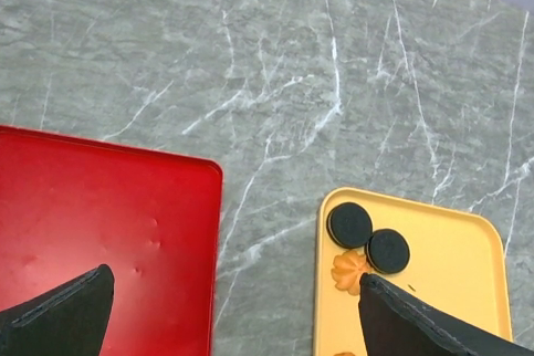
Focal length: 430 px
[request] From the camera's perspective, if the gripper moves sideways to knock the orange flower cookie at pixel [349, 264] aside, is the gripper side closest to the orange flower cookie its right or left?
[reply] right
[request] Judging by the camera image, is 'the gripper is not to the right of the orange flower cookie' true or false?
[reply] true
